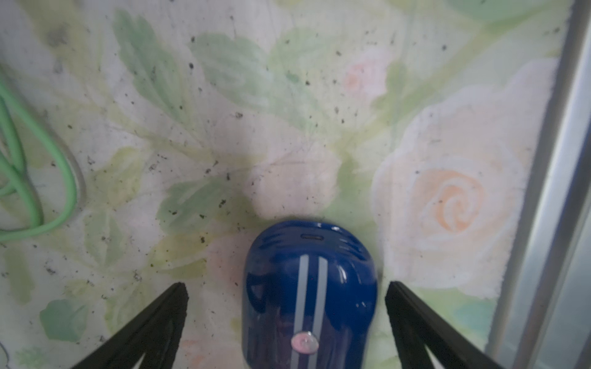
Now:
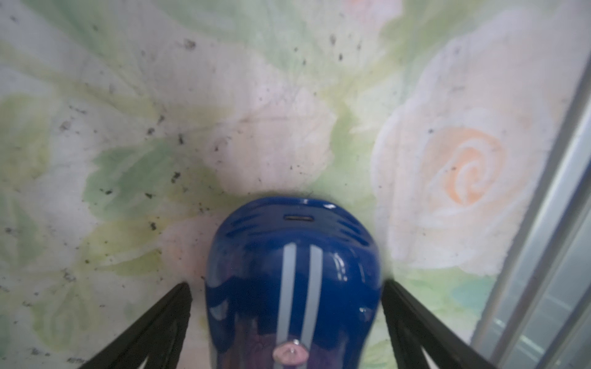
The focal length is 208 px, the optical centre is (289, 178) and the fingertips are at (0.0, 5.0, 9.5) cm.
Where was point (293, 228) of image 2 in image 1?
[307, 244]
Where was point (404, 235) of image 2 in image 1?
[403, 256]
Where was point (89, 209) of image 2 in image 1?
[159, 225]
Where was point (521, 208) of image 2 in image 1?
[508, 236]
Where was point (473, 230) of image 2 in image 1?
[466, 255]
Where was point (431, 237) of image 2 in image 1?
[427, 259]
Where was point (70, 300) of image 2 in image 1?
[135, 296]
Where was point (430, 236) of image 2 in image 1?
[426, 258]
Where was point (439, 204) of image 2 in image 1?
[431, 230]
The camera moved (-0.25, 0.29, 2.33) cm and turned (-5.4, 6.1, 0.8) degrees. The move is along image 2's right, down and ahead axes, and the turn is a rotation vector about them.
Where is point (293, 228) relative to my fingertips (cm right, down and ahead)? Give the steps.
In image 1: (307, 244)
Lens distortion: small
Without the rotation = (307, 244) rotated by (5.4, -6.1, -0.8) degrees = (285, 223)
Parallax in x = 285 - 293 = -8 px, too small to triangulate
Depth by eye: about 6.4 cm
Right of the camera = (x - centre x) * depth / focal length = (293 - 289) * 6.4 / 208 = 0.1 cm
Down from the camera = (y - centre y) * depth / focal length = (228 - 178) * 6.4 / 208 = 1.5 cm
Offset = (right, down, depth) - fingertips = (0.1, 1.5, 6.4) - (0.0, 5.0, 9.5) = (0.1, -3.5, -3.1) cm
Between the fingers? no
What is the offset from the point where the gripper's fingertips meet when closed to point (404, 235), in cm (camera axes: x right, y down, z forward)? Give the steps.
In image 1: (403, 256)
Lens distortion: small
Without the rotation = (403, 256) rotated by (5.4, -6.1, -0.8) degrees = (374, 230)
Parallax in x = 374 - 404 = -30 px
Pixels from centre = 374 - 289 = 85 px
Depth = (focal length * move right - pixels from centre * move ahead) / parallax = (208 * (-0.25) - 85 * 2.33) / (-30) = (-52 - 198.05) / (-30) = -250.05 / (-30) = 8.3 cm
Right of the camera = (x - centre x) * depth / focal length = (404 - 289) * 8.3 / 208 = 4.6 cm
Down from the camera = (y - centre y) * depth / focal length = (235 - 178) * 8.3 / 208 = 2.3 cm
Offset = (right, down, depth) - fingertips = (4.6, 2.3, 8.3) - (0.0, 5.0, 9.5) = (4.6, -2.7, -1.2) cm
Between the fingers? no
